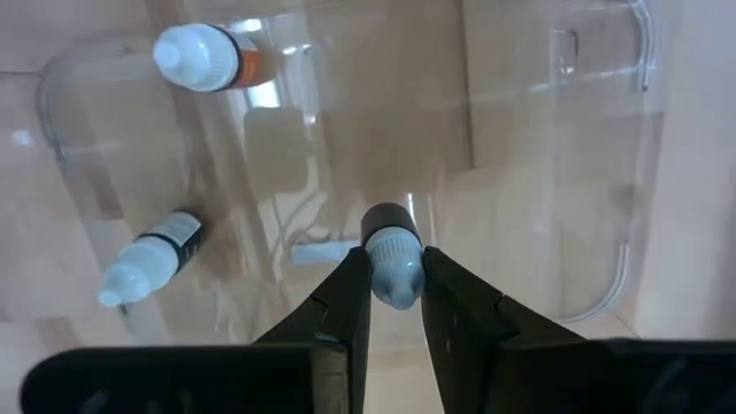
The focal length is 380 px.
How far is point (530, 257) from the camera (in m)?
0.161
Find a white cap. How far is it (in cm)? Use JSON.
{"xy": [142, 270], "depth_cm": 11.6}
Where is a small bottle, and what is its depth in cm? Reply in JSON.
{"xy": [159, 252], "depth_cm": 12.3}
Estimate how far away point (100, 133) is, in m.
0.144
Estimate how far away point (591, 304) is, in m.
0.170
